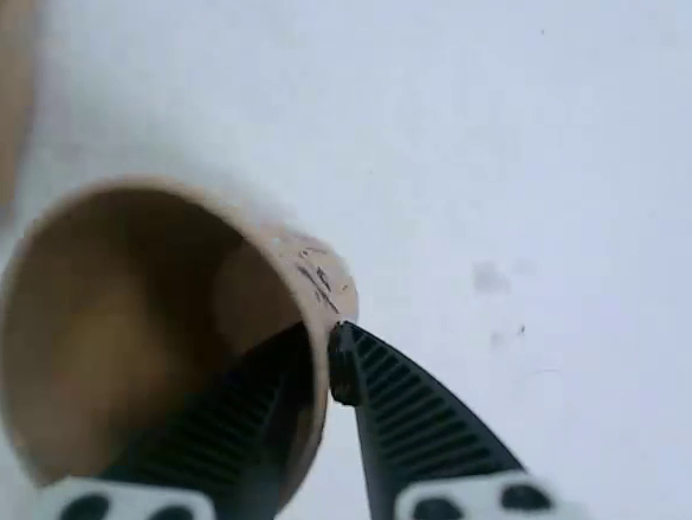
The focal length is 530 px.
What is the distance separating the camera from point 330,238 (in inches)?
7.98

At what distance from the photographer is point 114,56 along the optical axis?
0.18m

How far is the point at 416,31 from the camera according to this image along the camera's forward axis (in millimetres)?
194

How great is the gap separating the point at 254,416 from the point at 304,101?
0.13 meters

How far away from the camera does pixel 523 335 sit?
226mm

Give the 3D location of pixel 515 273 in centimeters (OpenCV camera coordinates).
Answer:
(7.0, 0.5, 22.0)

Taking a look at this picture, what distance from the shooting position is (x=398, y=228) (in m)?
0.21

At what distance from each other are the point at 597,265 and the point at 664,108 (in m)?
0.07

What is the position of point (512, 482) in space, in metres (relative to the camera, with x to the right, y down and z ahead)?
(0.025, 0.033, 0.079)

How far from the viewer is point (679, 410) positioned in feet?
0.81

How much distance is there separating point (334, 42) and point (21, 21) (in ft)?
0.33

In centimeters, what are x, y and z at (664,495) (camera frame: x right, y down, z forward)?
(15.2, 11.2, 25.5)

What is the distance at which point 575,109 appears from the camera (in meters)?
0.21

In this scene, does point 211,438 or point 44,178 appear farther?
point 44,178

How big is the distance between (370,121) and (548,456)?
6.53 inches

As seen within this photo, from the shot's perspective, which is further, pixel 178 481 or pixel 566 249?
pixel 566 249

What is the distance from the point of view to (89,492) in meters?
0.08

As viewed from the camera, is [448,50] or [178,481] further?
[448,50]

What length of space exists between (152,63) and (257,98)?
1.42 inches

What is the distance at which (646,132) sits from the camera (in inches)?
8.56

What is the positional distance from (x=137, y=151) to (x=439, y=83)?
0.365 ft
